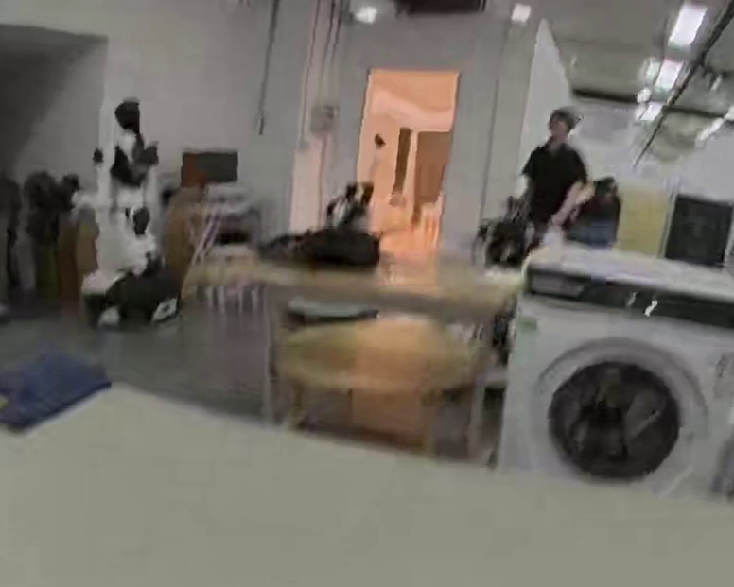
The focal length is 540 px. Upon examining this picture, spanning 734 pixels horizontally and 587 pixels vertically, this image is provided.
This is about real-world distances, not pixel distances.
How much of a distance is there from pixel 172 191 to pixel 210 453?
5165 mm

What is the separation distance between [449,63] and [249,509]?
6250 mm

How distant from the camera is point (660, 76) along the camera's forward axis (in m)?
6.596

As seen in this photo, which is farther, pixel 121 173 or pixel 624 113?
pixel 624 113

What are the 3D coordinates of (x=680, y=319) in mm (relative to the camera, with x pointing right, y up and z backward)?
(717, -38, -1096)

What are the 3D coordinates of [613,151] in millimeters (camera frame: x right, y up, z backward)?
(3370, 2173, -7067)

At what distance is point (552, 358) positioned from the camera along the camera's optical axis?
124.0cm

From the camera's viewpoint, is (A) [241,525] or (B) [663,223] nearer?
(A) [241,525]

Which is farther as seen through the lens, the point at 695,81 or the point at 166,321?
the point at 695,81

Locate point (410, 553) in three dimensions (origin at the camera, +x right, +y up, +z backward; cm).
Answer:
(4.2, -31.6, -60.9)

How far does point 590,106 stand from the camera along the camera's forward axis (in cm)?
711.3

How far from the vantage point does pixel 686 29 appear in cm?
560.2

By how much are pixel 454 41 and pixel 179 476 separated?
247.39 inches

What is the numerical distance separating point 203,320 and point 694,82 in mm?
7049

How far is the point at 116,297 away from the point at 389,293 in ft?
9.197

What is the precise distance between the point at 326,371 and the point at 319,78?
17.552 feet

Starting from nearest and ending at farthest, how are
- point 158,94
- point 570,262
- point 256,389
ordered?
point 570,262 → point 256,389 → point 158,94

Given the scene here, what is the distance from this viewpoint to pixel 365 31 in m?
6.378

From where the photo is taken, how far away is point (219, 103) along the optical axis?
232.28 inches

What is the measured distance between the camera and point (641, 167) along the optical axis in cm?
691.2

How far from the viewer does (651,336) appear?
1.124m

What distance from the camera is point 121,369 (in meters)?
2.974

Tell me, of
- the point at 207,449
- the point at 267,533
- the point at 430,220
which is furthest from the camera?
the point at 430,220
